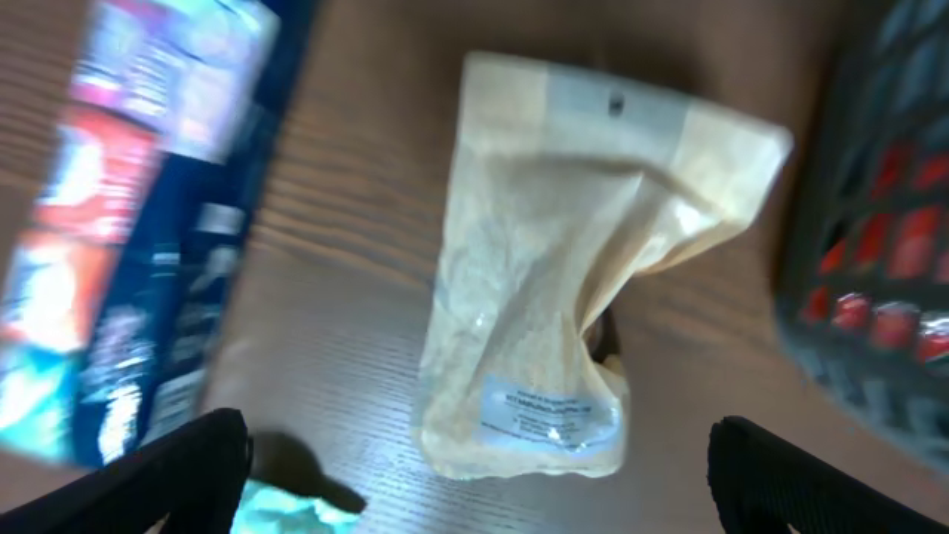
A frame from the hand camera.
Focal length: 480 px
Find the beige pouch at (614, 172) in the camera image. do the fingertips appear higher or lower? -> lower
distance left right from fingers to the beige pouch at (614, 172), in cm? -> right: 6.7
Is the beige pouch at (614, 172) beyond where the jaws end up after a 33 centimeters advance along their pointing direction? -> no
